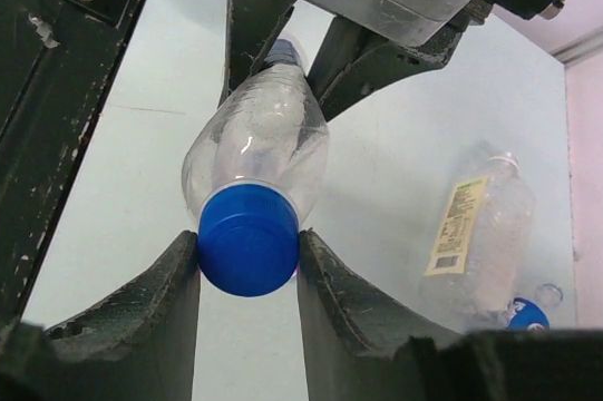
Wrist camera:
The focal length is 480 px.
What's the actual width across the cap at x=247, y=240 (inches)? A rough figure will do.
1 in
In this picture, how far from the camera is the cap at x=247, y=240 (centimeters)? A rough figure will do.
13 cm
